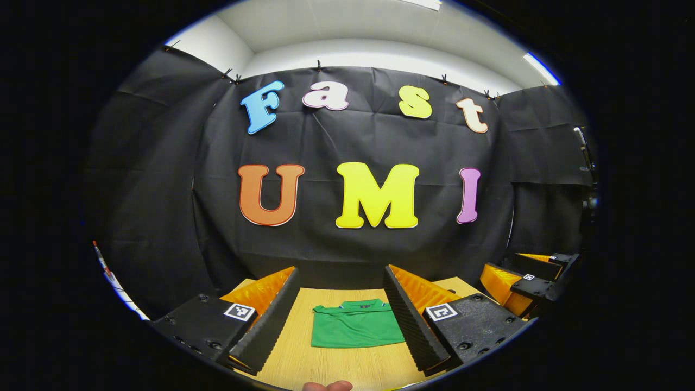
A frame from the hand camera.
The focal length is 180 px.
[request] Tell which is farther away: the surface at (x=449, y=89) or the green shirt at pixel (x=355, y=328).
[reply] The surface at (x=449, y=89)
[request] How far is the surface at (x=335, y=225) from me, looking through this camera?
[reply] 68.4 cm
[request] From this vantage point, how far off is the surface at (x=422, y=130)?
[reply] 72.4 cm
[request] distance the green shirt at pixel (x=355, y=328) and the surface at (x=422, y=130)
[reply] 96.4 cm
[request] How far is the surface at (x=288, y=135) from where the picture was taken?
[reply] 71.6 cm
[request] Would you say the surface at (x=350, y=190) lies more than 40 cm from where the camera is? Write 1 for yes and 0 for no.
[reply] 1
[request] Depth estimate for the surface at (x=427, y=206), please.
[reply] 69.3 cm
